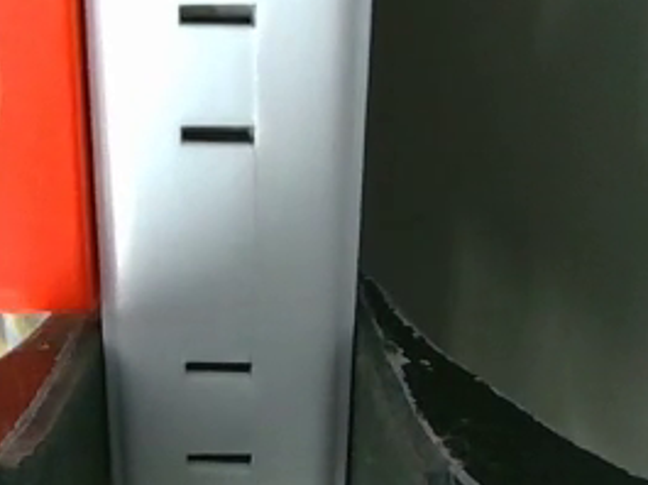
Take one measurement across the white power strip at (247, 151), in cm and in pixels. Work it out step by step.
Real span ≈ 2.9 cm
Opposite edges: (96, 151), (360, 151)
Span in the image = 360 − 96 = 264 px
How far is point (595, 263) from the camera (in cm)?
13.2
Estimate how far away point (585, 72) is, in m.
0.128
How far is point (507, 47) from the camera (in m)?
0.139
